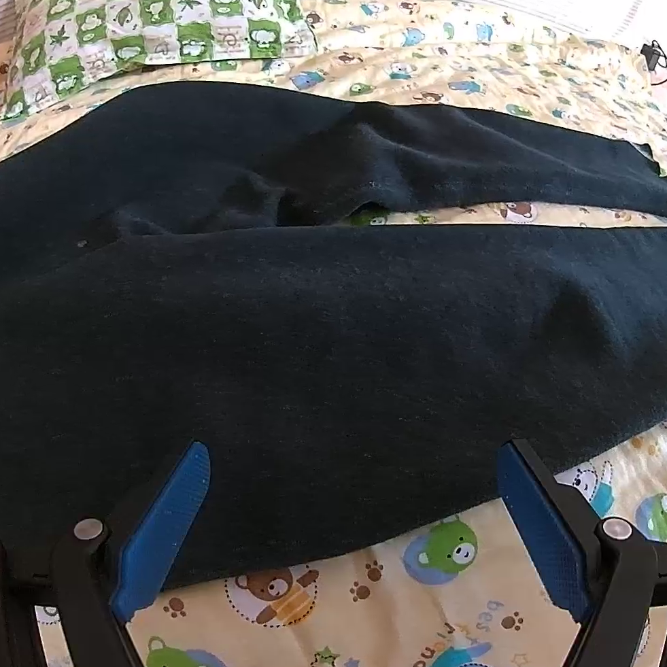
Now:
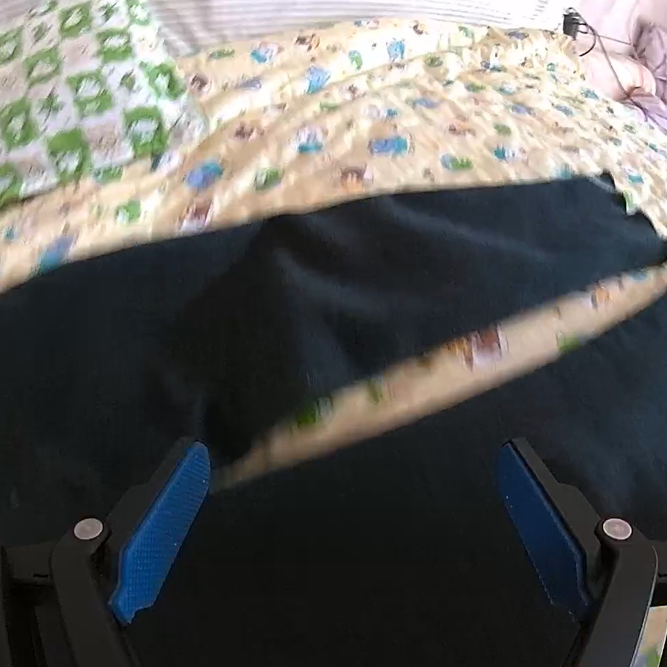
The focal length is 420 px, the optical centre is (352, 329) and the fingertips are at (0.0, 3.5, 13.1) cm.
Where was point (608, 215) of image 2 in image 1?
[642, 171]
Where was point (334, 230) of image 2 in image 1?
[411, 117]
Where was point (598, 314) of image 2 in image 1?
[619, 221]
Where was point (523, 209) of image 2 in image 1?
[568, 146]
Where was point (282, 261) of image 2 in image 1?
[365, 130]
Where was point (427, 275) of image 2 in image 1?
[480, 155]
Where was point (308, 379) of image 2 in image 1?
[373, 190]
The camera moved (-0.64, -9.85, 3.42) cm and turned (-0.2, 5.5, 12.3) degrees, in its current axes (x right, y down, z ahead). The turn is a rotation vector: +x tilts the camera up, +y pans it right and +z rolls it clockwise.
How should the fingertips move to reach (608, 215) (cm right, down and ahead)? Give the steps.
In image 1: (642, 171)
Lens distortion: too large to triangulate
Depth ~ 26.4 cm
Right of the camera ~ 19.2 cm
Down from the camera ~ -8.5 cm
From the fingertips = (right, down, depth) - fingertips = (19.2, -8.5, 26.4) - (0.0, 3.5, 13.1) = (19.2, -12.0, 13.3) cm
Between the fingers? no
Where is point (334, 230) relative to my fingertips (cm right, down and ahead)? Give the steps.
In image 1: (411, 117)
Lens distortion: too large to triangulate
Depth ~ 24.1 cm
Right of the camera = (x - centre x) * depth / focal length = (334 - 352) * 24.1 / 420 = -1.0 cm
Down from the camera = (y - centre y) * depth / focal length = (230 - 329) * 24.1 / 420 = -5.7 cm
From the fingertips = (right, down, depth) - fingertips = (-1.0, -5.7, 24.1) - (0.0, 3.5, 13.1) = (-1.0, -9.2, 11.0) cm
Between the fingers? no
